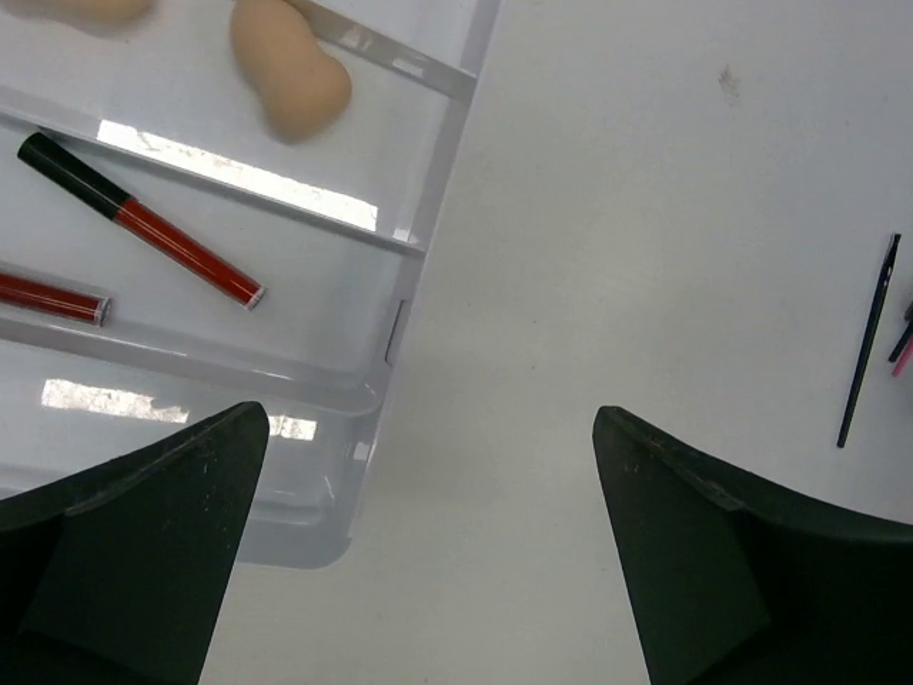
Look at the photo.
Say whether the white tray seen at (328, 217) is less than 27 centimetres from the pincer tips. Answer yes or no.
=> yes
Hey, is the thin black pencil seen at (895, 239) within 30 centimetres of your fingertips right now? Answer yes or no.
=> no
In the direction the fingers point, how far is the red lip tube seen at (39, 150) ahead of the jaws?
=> roughly 11.0 centimetres
